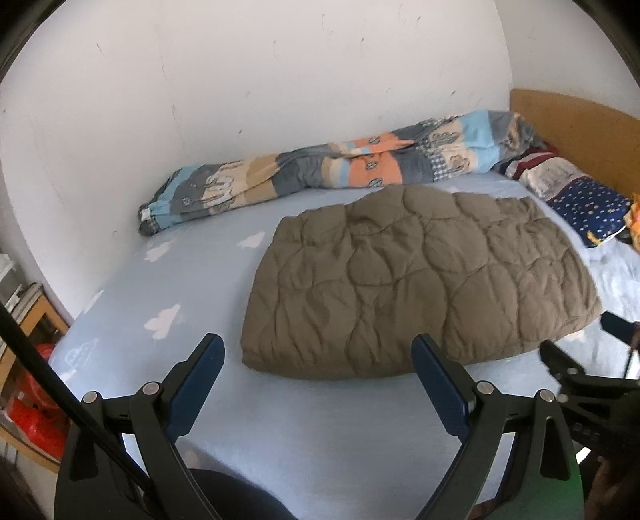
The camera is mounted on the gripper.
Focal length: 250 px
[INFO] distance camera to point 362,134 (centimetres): 110.3
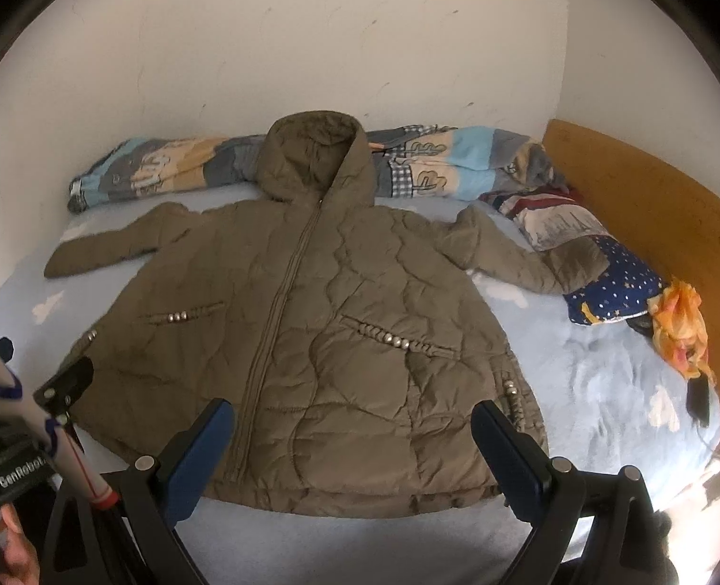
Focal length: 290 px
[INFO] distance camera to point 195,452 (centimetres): 6.9
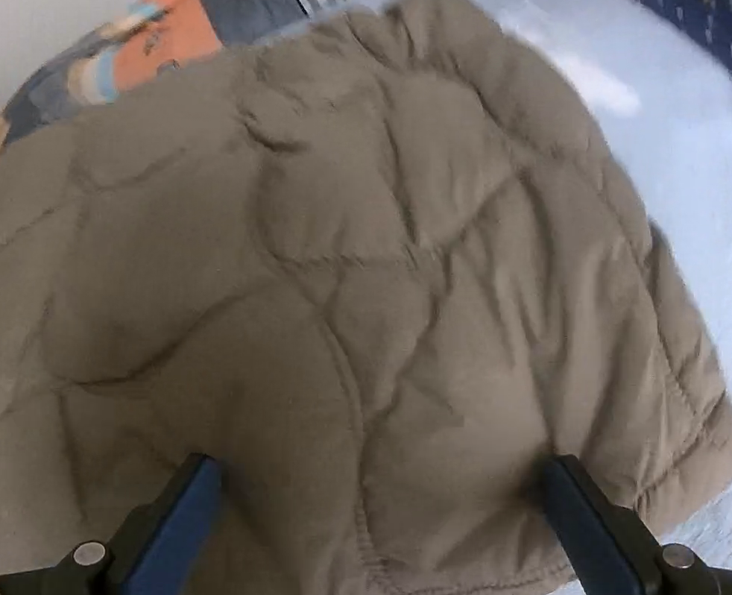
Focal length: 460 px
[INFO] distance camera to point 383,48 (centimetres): 19.7
